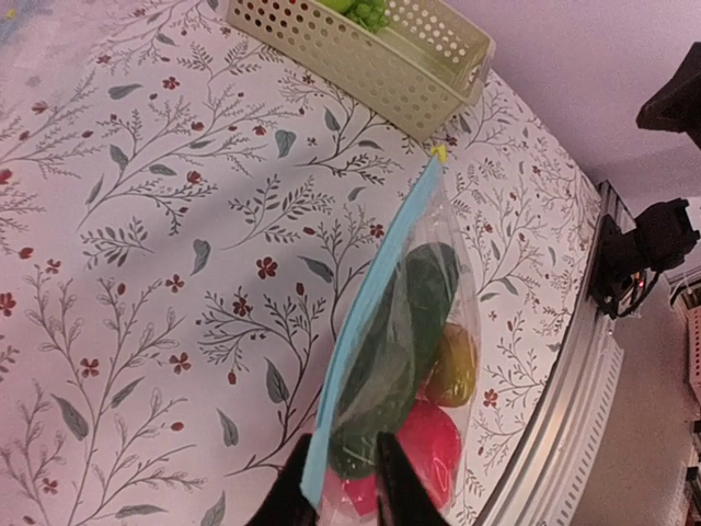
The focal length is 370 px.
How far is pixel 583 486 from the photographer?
31.2cm

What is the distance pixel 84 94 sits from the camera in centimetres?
25.6

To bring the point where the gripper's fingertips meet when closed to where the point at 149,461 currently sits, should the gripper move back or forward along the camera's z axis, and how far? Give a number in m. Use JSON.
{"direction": "forward", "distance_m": 0.095}

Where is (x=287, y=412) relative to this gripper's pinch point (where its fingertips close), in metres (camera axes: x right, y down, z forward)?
(-0.041, 0.053, 0.144)

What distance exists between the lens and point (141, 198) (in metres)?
0.249

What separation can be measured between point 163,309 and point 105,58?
10.21 inches

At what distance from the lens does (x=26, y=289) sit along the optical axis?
19.1cm

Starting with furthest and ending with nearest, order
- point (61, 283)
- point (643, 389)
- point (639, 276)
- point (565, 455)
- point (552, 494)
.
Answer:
point (639, 276) > point (643, 389) > point (565, 455) > point (552, 494) > point (61, 283)

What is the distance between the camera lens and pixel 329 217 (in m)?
0.309

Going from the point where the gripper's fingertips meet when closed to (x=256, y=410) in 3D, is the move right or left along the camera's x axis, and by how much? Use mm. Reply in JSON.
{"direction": "left", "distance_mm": 60}

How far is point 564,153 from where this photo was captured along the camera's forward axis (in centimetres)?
55.5

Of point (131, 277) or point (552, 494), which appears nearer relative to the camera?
point (131, 277)

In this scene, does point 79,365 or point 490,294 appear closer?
point 79,365

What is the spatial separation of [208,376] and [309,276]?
0.346 feet

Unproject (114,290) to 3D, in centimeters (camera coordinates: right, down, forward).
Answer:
(-15.7, 2.2, 21.9)

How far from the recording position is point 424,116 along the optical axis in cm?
35.5

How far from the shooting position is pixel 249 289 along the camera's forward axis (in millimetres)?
260

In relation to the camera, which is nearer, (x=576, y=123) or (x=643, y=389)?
(x=643, y=389)

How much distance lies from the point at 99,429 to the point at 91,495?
46mm

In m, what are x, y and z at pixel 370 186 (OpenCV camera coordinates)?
(0.022, -0.066, 0.340)

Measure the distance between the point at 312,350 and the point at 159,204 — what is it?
157 mm

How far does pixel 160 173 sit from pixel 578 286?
492 mm

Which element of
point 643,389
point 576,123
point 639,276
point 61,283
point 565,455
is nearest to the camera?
point 61,283

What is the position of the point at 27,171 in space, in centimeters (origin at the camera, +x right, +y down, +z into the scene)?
(-25.1, -6.8, 21.5)

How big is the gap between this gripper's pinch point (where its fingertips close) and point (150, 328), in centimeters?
18.2

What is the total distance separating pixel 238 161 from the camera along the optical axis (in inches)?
11.59

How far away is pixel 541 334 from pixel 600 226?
28.8cm
